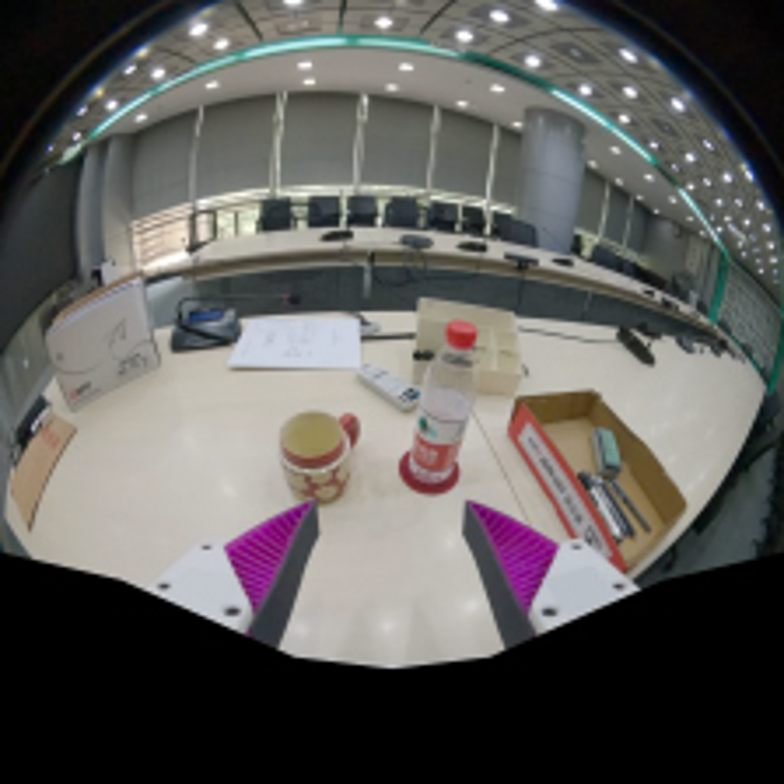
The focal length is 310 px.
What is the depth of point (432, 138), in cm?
383.5
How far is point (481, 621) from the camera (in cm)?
25.9
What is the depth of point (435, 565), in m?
0.321
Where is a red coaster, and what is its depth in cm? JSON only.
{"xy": [404, 470], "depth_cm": 43.2}
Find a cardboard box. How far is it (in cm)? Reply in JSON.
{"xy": [568, 421], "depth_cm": 55.1}
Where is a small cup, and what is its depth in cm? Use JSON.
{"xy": [316, 446], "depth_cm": 33.8}
